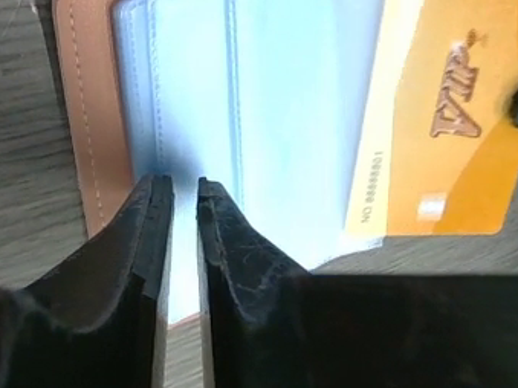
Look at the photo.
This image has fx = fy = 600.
How far apart are the fingertips and the tan leather @ (81,2)? Roughly is fine.
Answer:
Roughly 2 inches.
